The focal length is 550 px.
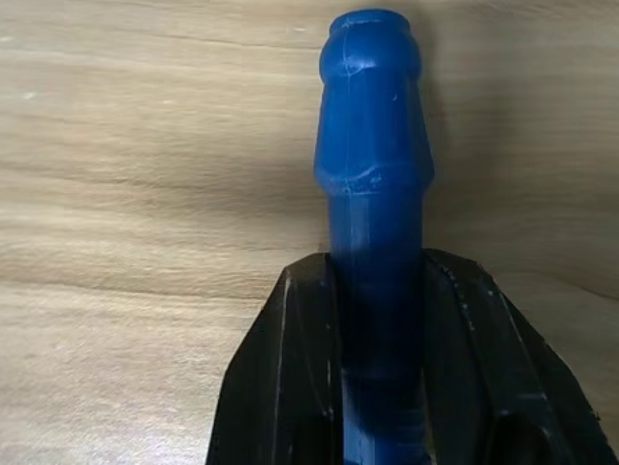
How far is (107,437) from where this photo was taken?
114 millimetres

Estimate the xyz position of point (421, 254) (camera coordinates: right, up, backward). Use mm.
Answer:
(19, -4, -94)

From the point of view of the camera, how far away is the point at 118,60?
0.119 meters

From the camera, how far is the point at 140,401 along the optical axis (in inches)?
4.50

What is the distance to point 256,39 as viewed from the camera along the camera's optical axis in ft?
0.383

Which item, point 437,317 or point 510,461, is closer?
point 510,461

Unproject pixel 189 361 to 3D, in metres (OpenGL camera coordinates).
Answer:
(-0.025, -0.027, -0.114)

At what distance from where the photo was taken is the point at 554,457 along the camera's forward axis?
6.0 cm

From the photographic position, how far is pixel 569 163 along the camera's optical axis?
0.109 meters

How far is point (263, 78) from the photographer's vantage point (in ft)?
0.382

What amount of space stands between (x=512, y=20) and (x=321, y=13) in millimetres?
40

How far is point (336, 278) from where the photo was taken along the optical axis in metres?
0.095

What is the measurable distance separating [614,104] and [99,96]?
109 mm

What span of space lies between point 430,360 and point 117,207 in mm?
71

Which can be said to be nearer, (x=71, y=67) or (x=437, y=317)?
(x=437, y=317)

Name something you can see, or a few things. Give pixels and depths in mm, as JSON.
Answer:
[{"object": "blue screwdriver", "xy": [372, 249], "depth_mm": 92}]

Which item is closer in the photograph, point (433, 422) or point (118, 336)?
point (433, 422)

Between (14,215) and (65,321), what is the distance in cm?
2.5
